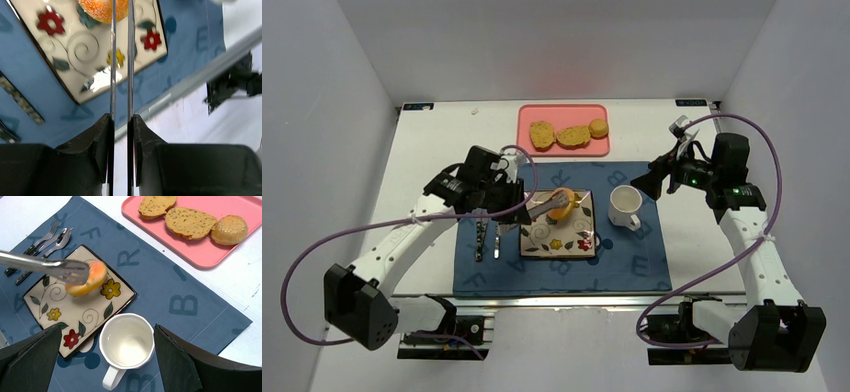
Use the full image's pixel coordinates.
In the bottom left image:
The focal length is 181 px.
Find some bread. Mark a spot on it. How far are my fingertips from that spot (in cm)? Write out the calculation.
Where the fingertips would meet: pixel (107, 328), depth ≈ 14.9 cm
Bread: pixel (90, 278), depth ≈ 35.8 cm
Ahead = object depth − fingertip depth = 35.8 − 14.9 = 20.9 cm
Right of the fingertips ≈ -4.2 cm
Down from the fingertips ≈ -7.8 cm
Total distance = √(ahead² + right² + down²) = √(20.9² + (-4.2)² + (-7.8)²) = 22.7 cm
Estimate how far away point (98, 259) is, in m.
0.442
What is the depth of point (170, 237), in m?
0.436
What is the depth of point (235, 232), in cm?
36.2
